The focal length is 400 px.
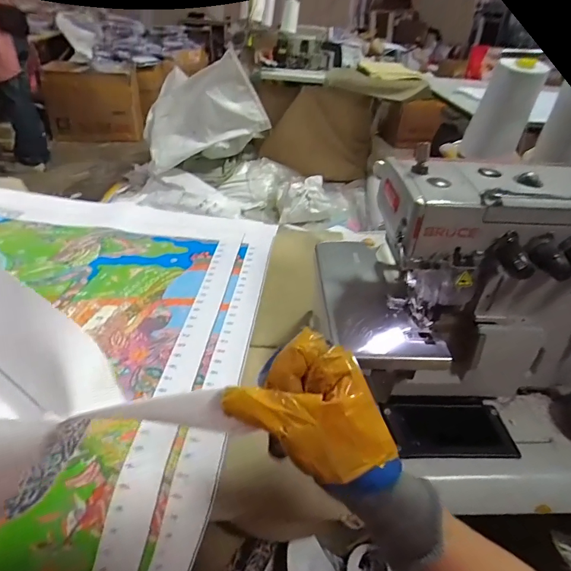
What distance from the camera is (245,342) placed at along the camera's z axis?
0.526 meters

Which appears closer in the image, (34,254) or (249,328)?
(249,328)

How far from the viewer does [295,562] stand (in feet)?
2.764

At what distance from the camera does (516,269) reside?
0.372 m

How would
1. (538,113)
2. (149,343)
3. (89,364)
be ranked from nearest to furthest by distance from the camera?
(89,364)
(149,343)
(538,113)

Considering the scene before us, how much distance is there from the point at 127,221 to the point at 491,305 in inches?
28.44

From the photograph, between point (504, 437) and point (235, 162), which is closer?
point (504, 437)

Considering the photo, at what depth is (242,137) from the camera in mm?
2720

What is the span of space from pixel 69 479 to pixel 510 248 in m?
0.465

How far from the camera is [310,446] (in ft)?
0.755

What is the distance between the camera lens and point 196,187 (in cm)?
251.8

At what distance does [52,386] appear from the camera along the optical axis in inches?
10.77

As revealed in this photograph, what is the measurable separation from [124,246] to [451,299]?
1.784 feet

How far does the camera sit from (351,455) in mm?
230

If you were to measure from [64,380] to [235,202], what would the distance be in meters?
2.534

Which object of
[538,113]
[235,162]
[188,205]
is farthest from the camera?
[235,162]

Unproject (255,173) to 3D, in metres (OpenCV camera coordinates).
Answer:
(-0.213, -0.794, 2.862)

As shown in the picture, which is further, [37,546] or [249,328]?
[249,328]

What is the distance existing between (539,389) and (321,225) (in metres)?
2.172

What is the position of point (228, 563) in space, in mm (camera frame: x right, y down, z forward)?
(-137, 672, 975)

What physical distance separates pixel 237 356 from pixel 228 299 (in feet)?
0.398

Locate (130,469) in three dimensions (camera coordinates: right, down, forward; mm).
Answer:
(-147, 175, 385)

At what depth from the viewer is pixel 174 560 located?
0.388 m
